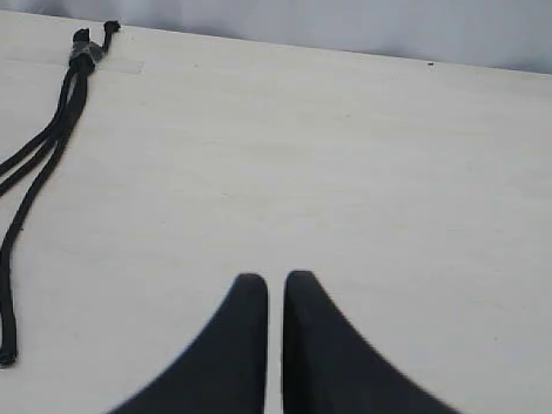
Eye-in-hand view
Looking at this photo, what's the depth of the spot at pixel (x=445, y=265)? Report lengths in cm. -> Approximately 40.6 cm.
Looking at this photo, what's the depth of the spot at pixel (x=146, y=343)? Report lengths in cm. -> Approximately 32.8 cm.
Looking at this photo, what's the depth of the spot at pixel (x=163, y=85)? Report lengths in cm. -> Approximately 58.2 cm.
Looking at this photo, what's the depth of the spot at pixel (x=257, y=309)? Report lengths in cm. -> Approximately 9.9 cm.
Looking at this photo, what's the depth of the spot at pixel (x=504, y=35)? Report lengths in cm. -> Approximately 68.1 cm.
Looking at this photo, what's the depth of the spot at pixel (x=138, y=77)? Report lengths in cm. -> Approximately 58.9 cm.
